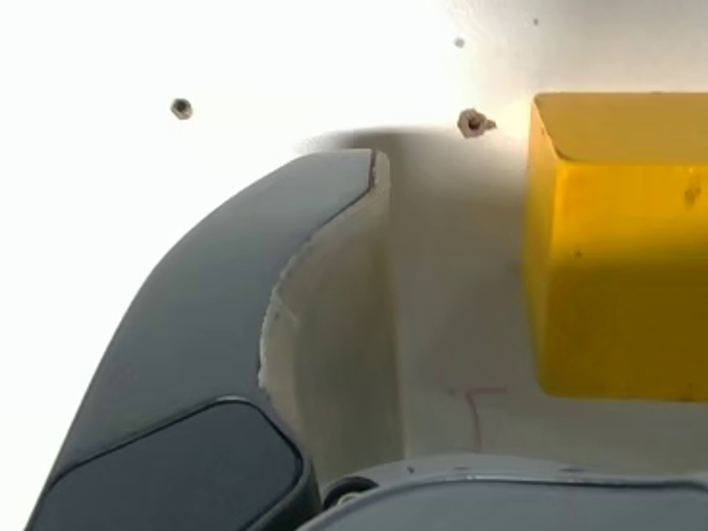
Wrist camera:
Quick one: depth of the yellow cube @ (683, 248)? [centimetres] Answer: 11.1 centimetres
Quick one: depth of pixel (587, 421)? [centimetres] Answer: 17.3 centimetres
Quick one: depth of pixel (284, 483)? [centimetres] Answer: 6.8 centimetres
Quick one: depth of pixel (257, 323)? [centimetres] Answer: 8.6 centimetres
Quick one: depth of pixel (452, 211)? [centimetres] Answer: 15.4 centimetres
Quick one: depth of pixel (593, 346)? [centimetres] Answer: 11.9 centimetres
